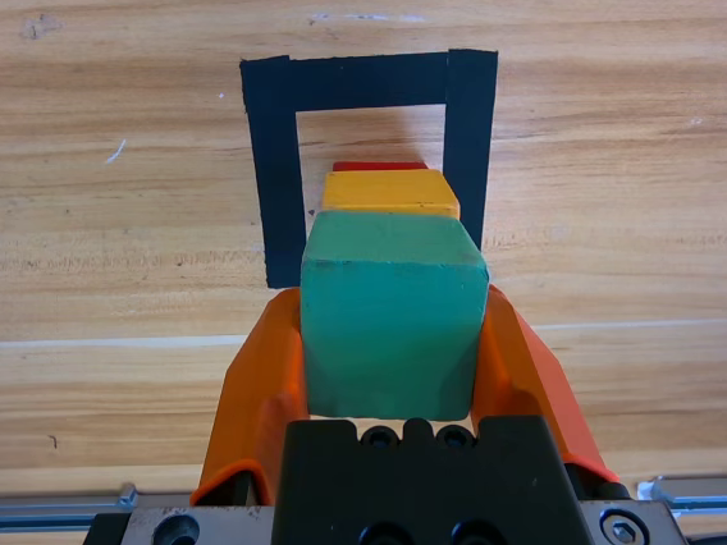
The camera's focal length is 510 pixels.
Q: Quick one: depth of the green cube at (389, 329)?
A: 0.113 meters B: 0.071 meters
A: A
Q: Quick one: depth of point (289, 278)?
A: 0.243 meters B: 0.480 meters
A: A
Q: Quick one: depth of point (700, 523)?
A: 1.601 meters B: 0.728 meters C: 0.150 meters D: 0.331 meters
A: D
